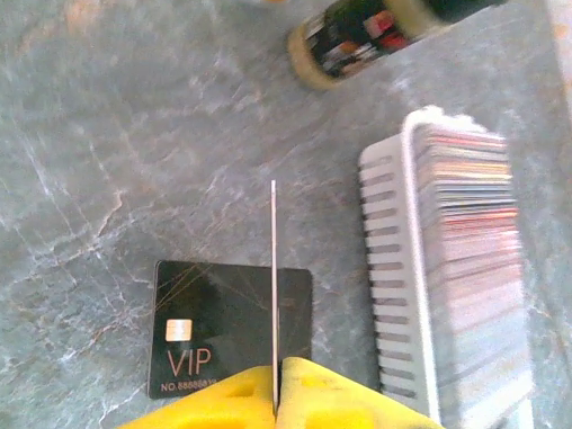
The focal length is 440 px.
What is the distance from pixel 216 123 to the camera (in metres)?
0.204

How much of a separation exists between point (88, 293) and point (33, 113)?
6.7 centimetres

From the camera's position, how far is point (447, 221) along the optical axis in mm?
224

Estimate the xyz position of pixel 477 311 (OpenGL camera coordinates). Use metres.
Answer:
(0.101, -0.051, -0.233)

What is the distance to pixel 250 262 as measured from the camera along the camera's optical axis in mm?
206

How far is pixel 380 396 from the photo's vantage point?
0.073 m

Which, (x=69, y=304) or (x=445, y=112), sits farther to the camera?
(x=445, y=112)

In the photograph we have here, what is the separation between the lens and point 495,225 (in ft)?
0.843

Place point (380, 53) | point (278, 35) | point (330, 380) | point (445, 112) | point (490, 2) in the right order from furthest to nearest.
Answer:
point (445, 112), point (278, 35), point (380, 53), point (490, 2), point (330, 380)

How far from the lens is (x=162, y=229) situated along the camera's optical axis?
0.592ft

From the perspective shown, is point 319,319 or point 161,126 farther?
point 319,319

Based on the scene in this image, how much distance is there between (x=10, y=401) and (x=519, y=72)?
0.493m

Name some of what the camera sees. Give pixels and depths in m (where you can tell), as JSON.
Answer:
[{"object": "thin credit card", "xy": [274, 276]}, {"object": "tray", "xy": [391, 242], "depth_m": 0.241}, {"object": "black VIP card", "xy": [216, 327], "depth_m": 0.190}]

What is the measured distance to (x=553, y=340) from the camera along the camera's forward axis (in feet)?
1.387

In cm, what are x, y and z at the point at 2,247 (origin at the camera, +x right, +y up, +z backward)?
(-9.3, -1.1, -14.3)

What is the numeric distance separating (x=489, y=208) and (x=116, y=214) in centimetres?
19.9

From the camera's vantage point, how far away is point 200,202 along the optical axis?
0.635ft

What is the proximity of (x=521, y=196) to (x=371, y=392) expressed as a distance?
0.402m
